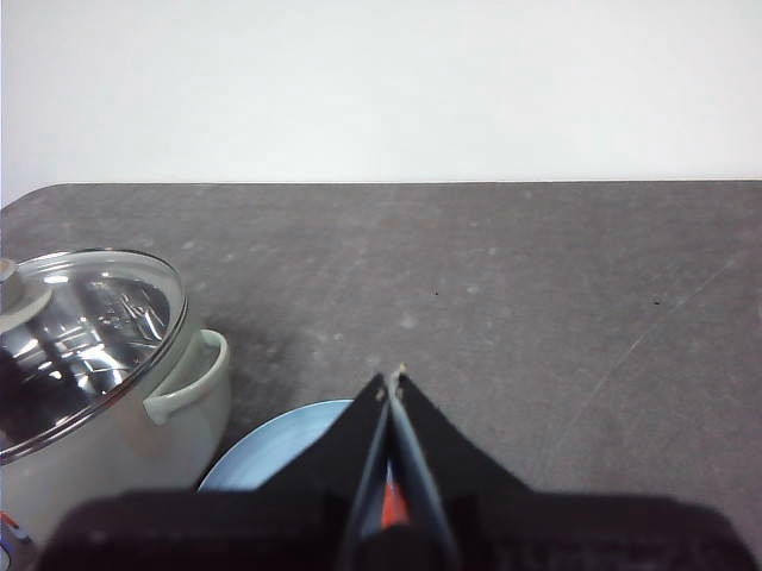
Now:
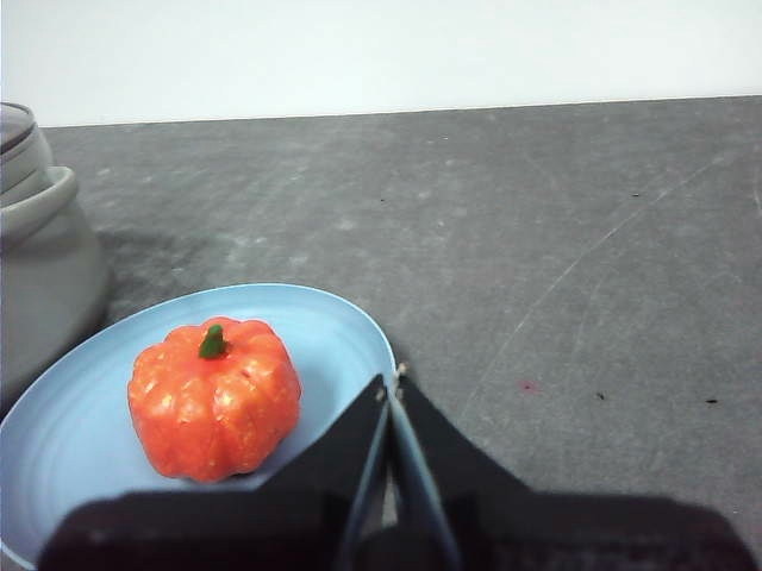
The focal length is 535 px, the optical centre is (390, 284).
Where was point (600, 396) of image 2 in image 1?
hidden
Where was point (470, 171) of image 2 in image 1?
[512, 264]
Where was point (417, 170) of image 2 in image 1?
[464, 259]
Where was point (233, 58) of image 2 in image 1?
[294, 133]
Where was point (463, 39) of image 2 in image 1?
[503, 124]
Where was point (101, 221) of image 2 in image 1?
[199, 308]
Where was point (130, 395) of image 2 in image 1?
hidden
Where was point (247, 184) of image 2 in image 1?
[317, 269]
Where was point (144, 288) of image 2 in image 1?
[251, 385]
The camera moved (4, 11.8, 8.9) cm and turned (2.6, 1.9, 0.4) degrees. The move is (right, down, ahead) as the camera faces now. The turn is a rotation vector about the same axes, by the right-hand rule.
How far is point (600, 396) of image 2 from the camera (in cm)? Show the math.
Match in image 1: hidden, so can't triangulate
Depth ≈ 28.0 cm
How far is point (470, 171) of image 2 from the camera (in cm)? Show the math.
Match in image 1: (512, 264)
Lens distortion: small
Without the rotation = (512, 264) rotated by (-2.6, -1.9, -0.4) degrees = (493, 288)
Disparity in y = 288 - 171 = 117 px
Pixels from centre = 288 - 284 = 4 px
Depth = (focal length * move down - pixels from centre * move ahead) / disparity = (535 * 11.8 - 4 * 8.9) / 117 = (6313 - 35.6) / 117 = 6277.4 / 117 = 53.7 cm
